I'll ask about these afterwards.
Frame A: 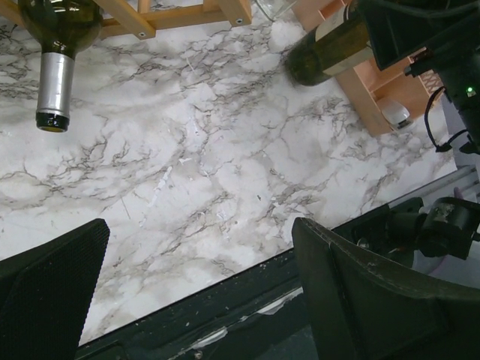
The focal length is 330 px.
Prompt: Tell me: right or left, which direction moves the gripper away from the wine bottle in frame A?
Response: Left

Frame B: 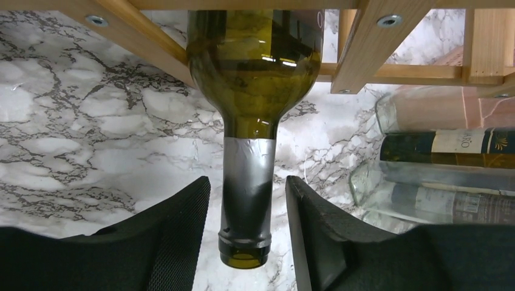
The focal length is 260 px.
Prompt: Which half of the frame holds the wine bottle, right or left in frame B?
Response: Right

